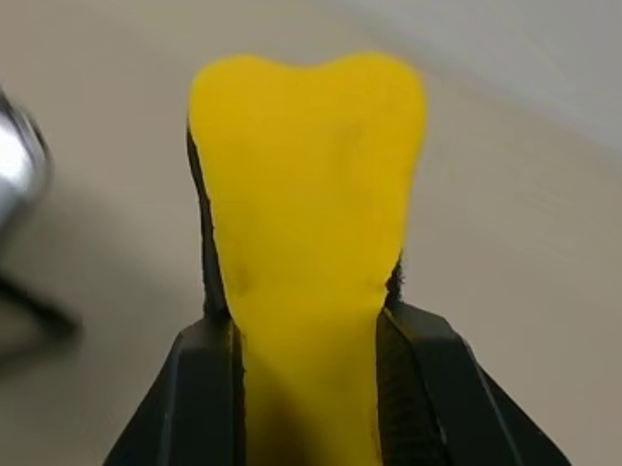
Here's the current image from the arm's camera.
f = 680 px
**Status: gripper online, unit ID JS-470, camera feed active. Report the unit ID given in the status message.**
JS-470

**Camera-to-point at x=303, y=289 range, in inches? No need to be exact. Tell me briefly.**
Somewhere near 4 inches.

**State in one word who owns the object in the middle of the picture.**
Unknown

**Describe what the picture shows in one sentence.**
A bright yellow piece with a notched, rounded top stands between black gripper parts, in front of a blurry beige surface.

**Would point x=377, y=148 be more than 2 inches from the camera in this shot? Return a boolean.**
True

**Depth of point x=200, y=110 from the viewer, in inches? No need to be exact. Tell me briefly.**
4 inches.

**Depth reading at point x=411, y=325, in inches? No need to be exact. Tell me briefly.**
Somewhere near 3 inches.

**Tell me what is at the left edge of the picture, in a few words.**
A blurry, shiny silver object

